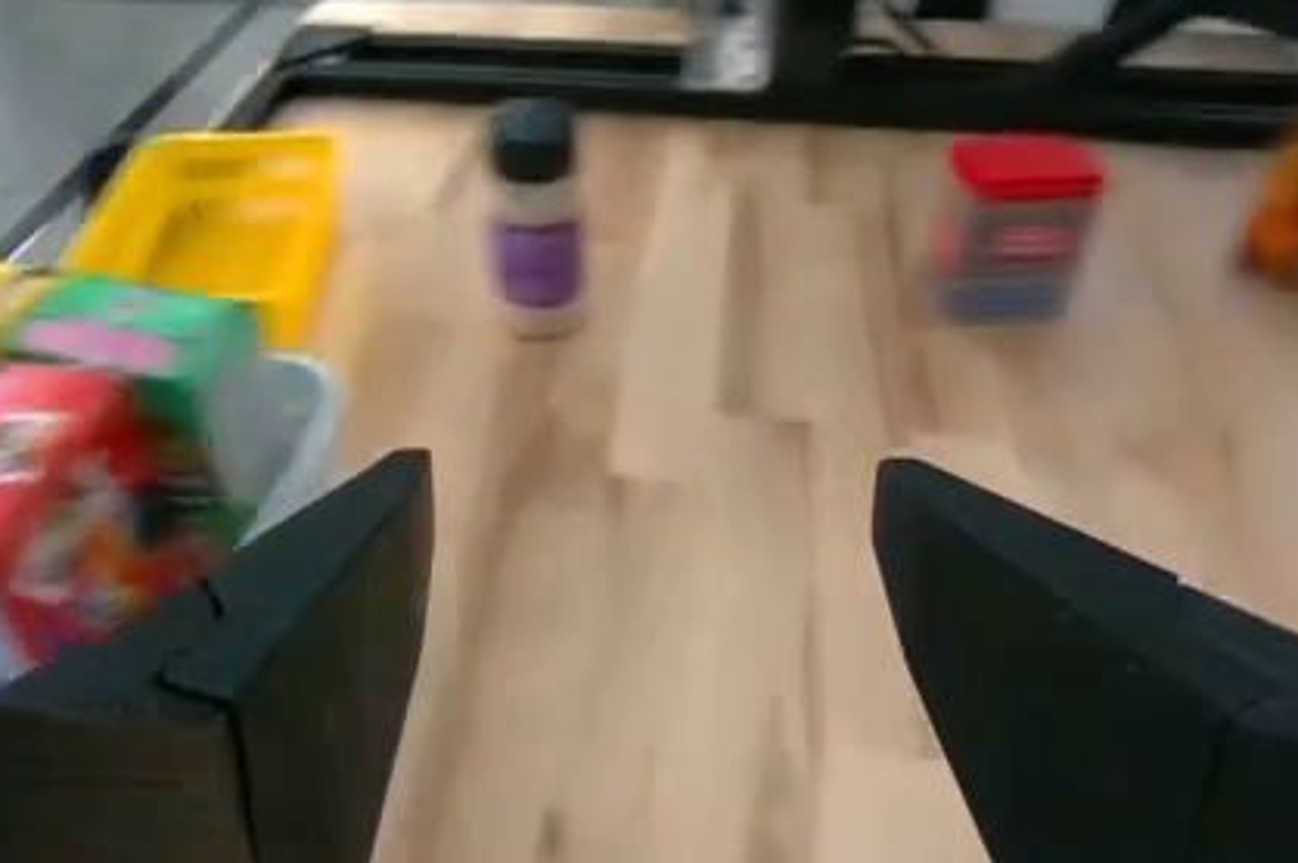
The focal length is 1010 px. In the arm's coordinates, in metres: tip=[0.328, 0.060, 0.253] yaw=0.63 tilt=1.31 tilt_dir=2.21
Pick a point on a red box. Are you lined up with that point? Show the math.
Red box: at (1016, 221)
Going straight down, the gripper lands: below the image
Gap right in the image ~ 0.198 m
Gap up in the image ~ 0.334 m
Image right, in the arm's axes = (cos(yaw), sin(yaw)) = (cos(0.63), sin(0.63)) = (0.808, 0.589)
Image up, in the arm's axes = (-sin(yaw), cos(yaw)) = (-0.589, 0.808)
Move = gap right * image right + gap up * image up = 0.198 * (0.808, 0.589) + 0.334 * (-0.589, 0.808) = (-0.037, 0.386) m
New position = tip + move = (0.328, 0.060) + (-0.037, 0.386) = (0.291, 0.446) m
Length of the move = sqrt((-0.037)**2 + 0.386**2) = 0.388 m
Lined up (within 0.02 m)? 0.388 >= 0.02, so no
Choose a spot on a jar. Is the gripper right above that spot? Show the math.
Jar: at (532, 218)
Going straight down, the gripper lands: below the image
Gap right in the image ~ -0.029 m
Gap up in the image ~ 0.325 m
Image right, in the arm's axes = (cos(yaw), sin(yaw)) = (cos(0.63), sin(0.63)) = (0.808, 0.589)
Image up, in the arm's axes = (-sin(yaw), cos(yaw)) = (-0.589, 0.808)
Move = gap right * image right + gap up * image up = -0.029 * (0.808, 0.589) + 0.325 * (-0.589, 0.808) = (-0.215, 0.246) m
New position = tip + move = (0.328, 0.060) + (-0.215, 0.246) = (0.113, 0.306) m
Length of the move = sqrt((-0.215)**2 + 0.246**2) = 0.327 m
Lined up (within 0.02 m)? 0.327 >= 0.02, so no
